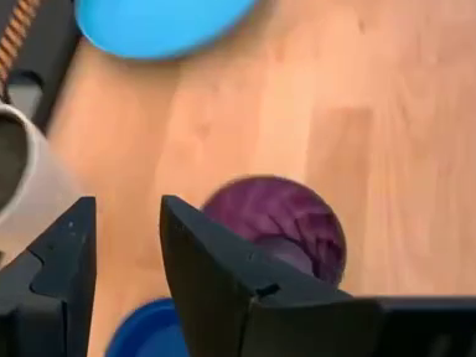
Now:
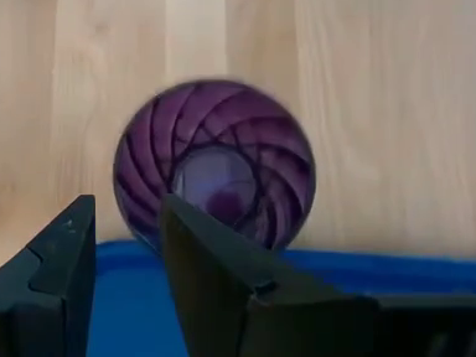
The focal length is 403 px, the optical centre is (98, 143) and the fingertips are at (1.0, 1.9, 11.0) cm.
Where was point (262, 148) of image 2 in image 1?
[319, 241]
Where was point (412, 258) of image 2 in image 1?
out of view
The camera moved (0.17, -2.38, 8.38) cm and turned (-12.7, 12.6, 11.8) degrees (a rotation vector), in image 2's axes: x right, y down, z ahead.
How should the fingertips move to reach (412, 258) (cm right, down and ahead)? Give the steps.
Same point in image 1: out of view, so can't triangulate
Depth by eye ≈ 22.2 cm
Right of the camera ≈ 17.5 cm
Down from the camera ≈ 6.4 cm
From the fingertips = (right, down, depth) - fingertips = (17.5, 6.4, 22.2) - (1.0, 1.9, 11.0) = (16.5, 4.5, 11.2) cm
Between the fingers? no
